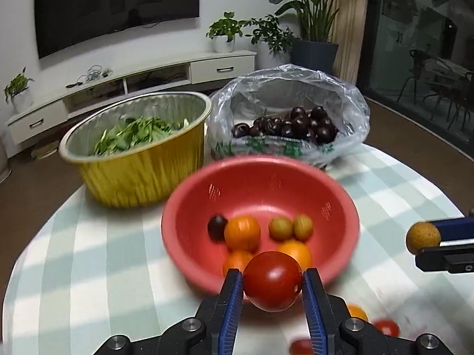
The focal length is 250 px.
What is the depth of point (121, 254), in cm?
26.3
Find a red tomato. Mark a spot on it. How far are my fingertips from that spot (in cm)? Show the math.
Where the fingertips would meet: at (271, 278), depth ≈ 13.1 cm
Red tomato: at (272, 287), depth ≈ 11.6 cm
Ahead = object depth - fingertip depth = 11.6 - 13.1 = -1.5 cm
Right of the fingertips ≈ 0.1 cm
Down from the fingertips ≈ 0.1 cm
Straight-line distance = sqrt(ahead^2 + right^2 + down^2) = sqrt((-1.5)^2 + 0.1^2 + 0.1^2) = 1.5 cm
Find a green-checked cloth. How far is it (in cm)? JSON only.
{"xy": [75, 261], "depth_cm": 24.4}
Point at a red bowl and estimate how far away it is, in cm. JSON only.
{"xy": [263, 180], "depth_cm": 32.4}
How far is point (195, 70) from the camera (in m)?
1.59
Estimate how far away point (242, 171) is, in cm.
31.5
